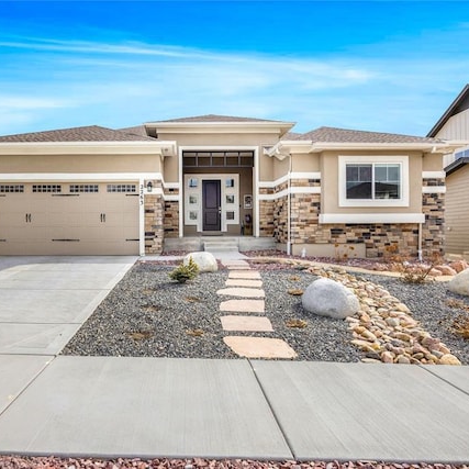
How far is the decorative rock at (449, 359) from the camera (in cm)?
358.0
